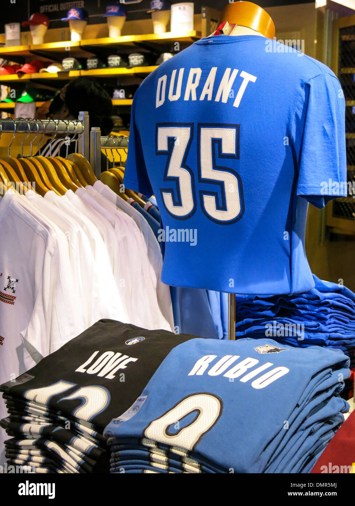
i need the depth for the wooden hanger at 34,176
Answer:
About 2.62m
